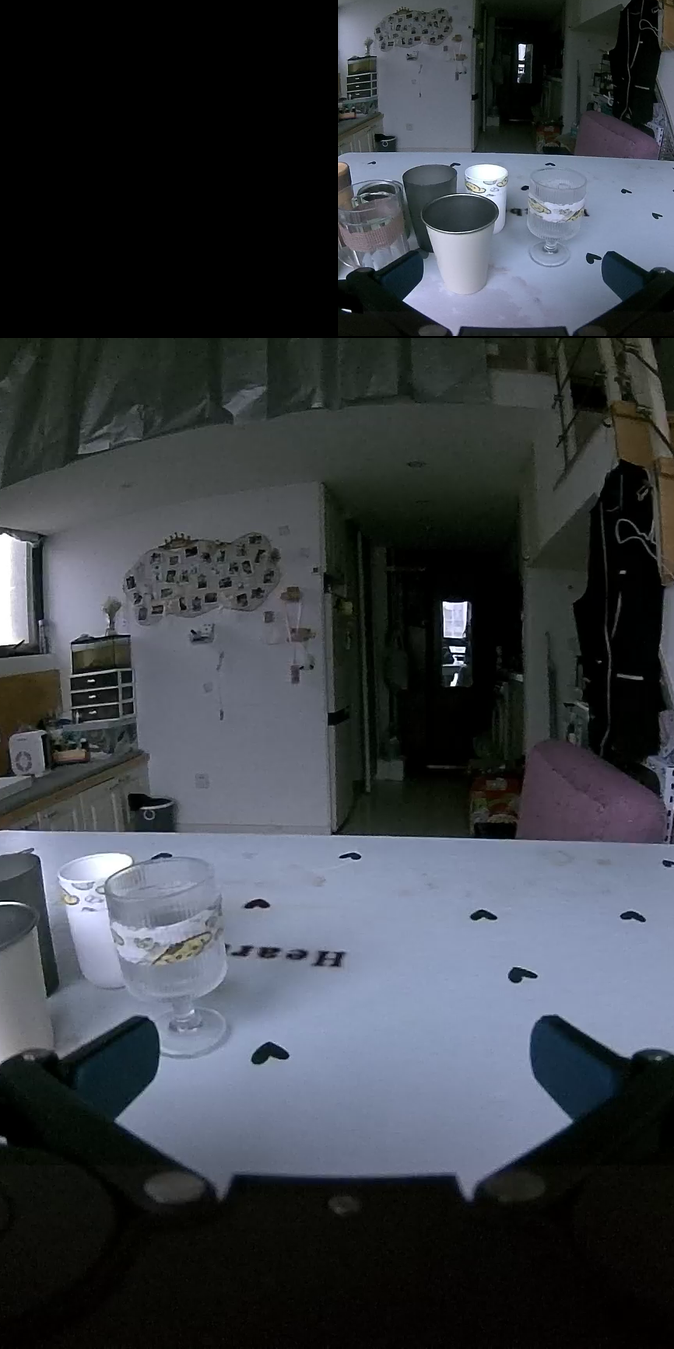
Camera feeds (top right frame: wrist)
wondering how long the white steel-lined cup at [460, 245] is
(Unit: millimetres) 113
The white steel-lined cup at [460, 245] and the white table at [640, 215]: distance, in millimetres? 367
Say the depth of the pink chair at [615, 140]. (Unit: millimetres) 1121
